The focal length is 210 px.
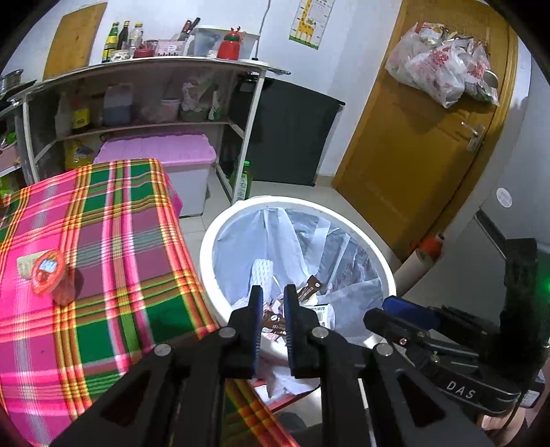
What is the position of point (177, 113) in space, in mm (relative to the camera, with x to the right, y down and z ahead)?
(-473, -616, 856)

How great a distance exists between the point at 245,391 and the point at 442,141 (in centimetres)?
131.3

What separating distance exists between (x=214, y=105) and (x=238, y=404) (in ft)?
3.709

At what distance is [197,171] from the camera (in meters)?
0.780

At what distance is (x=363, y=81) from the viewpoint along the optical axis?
1.063m

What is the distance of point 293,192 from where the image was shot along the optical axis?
1376 mm

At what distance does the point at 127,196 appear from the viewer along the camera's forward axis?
0.240 m

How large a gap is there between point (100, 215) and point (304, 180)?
1393mm

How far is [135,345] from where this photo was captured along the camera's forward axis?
0.126 m

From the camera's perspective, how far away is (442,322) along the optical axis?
0.419 ft

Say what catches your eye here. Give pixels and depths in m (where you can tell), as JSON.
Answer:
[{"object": "plaid-covered table", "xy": [113, 241], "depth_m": 0.186}, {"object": "red lidded cup", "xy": [48, 272]}, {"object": "pink storage box", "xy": [162, 155]}, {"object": "white trash bin", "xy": [220, 237], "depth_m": 0.245}, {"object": "yellow door", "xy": [430, 155], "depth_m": 0.872}, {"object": "pale packet", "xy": [26, 265]}]

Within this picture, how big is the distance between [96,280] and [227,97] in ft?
3.842

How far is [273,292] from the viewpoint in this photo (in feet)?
1.052

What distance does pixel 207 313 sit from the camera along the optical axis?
168 mm

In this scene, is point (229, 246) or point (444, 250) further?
point (444, 250)

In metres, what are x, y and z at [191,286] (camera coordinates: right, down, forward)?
(-0.074, 0.046, 0.180)

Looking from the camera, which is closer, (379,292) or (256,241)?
(379,292)

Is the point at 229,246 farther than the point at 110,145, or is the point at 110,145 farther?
the point at 110,145
